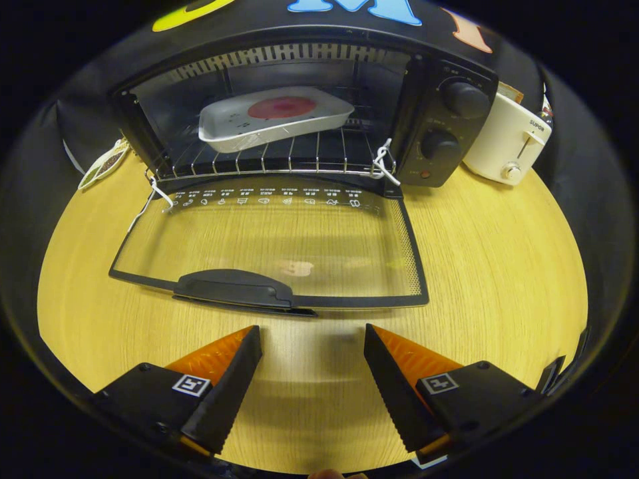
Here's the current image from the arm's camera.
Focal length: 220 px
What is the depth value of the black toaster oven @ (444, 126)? About 13.7 cm
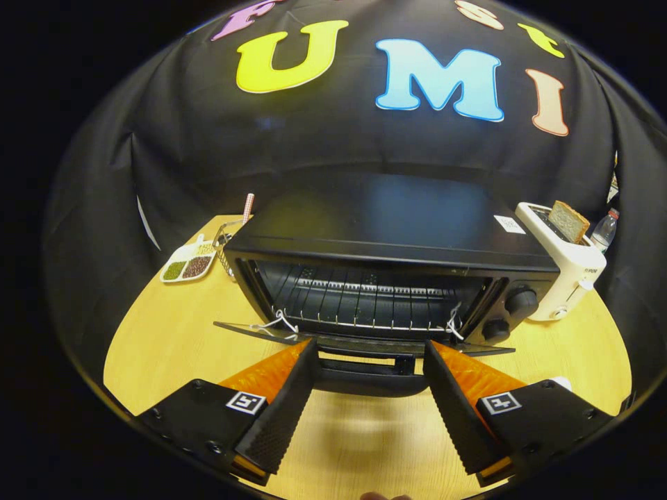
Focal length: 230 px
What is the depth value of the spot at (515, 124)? About 41.0 cm
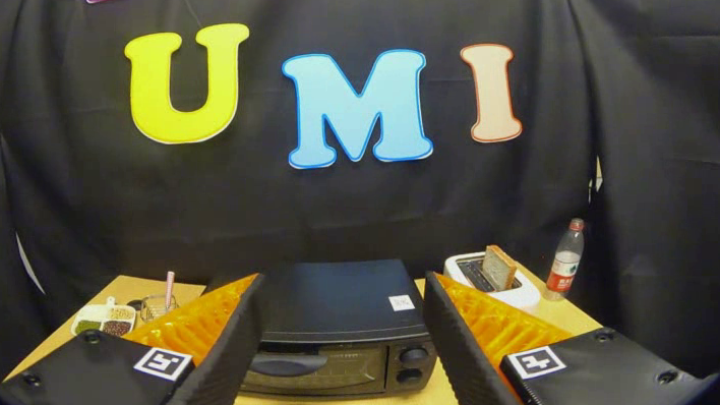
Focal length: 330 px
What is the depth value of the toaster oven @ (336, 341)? About 37.2 cm
